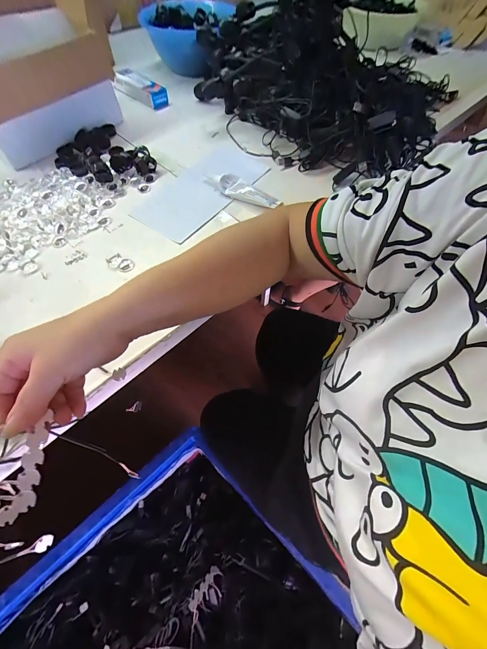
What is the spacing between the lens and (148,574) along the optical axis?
55.1cm

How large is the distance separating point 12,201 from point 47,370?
40.6 centimetres

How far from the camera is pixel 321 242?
27.6 cm

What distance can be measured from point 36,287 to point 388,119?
59.3 cm

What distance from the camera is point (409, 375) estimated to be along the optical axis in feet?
0.709

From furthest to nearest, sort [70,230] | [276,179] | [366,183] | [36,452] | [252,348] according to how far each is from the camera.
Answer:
[252,348]
[276,179]
[70,230]
[366,183]
[36,452]

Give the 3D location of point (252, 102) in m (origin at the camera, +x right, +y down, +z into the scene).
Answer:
(0.016, -0.420, 0.541)

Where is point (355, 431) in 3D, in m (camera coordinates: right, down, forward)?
(0.099, 0.094, 0.252)

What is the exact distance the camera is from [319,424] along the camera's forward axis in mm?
362

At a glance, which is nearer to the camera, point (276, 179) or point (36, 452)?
point (36, 452)

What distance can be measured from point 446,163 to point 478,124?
0.649m

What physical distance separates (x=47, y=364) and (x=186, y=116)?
0.631 metres

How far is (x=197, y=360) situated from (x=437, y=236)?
2.960 feet

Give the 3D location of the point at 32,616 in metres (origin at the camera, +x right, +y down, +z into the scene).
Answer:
(-0.377, 0.521, 0.511)

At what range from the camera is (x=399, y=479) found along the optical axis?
0.220 metres

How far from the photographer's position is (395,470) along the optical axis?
225mm

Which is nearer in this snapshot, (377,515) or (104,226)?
(377,515)

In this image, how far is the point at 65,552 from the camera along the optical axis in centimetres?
50.1

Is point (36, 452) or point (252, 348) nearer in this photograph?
point (36, 452)

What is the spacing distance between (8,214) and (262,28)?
1.756 feet

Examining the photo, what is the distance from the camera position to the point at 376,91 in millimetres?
477

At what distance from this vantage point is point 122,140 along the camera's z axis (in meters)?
0.566

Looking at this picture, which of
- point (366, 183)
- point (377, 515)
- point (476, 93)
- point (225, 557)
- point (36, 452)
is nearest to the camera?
point (377, 515)
